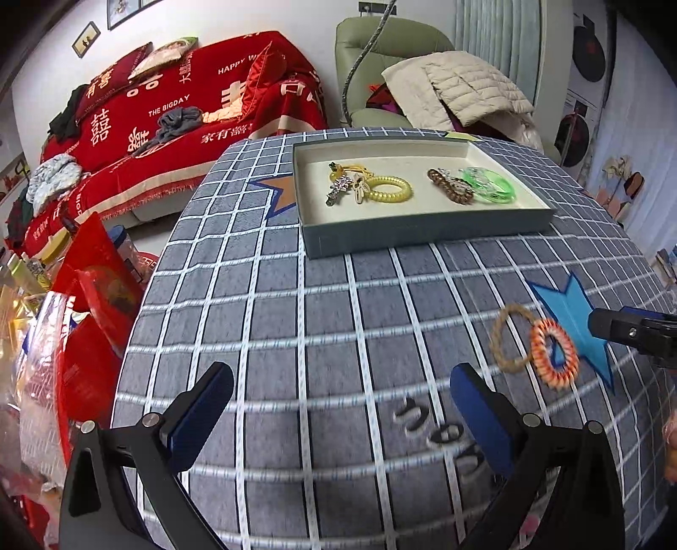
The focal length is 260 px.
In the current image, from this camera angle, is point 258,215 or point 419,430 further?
point 258,215

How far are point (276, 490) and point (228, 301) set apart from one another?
141 millimetres

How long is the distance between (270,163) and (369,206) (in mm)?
197

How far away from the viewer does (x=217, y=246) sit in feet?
0.769

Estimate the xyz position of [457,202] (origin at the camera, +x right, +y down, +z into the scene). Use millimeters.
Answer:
(132, -99, 266)

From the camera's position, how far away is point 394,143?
13.43 inches

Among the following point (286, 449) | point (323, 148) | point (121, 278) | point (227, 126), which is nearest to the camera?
point (286, 449)

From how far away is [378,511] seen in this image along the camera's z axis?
3.91 inches

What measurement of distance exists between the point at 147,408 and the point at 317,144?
14.26 inches

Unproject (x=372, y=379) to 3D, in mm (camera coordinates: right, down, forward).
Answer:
(18, 54, 150)

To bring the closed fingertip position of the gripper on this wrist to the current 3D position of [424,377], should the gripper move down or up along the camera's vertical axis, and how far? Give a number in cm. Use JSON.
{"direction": "down", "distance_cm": 1.9}

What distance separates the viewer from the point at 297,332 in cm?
17.3

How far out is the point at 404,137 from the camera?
337mm

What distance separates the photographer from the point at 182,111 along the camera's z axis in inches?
37.12

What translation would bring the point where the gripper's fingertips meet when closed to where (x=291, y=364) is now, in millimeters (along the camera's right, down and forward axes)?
(-31, 12, 27)

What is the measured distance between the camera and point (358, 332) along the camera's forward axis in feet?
0.563

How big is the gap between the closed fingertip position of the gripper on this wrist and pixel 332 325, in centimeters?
4.7

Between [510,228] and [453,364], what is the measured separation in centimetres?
17.0

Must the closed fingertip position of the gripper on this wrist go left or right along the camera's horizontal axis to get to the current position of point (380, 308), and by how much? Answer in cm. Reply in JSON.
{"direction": "right", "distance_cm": 2.7}

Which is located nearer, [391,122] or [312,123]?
[391,122]

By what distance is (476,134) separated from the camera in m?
0.625

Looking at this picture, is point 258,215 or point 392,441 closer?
point 392,441

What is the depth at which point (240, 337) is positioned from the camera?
17.1 centimetres

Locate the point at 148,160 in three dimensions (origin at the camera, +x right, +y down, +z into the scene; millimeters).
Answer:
(-873, -582, 834)

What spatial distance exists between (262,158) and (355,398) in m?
0.387

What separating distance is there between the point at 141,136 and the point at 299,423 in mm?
1851

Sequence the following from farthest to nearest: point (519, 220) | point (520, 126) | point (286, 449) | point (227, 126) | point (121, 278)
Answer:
point (227, 126), point (520, 126), point (121, 278), point (519, 220), point (286, 449)
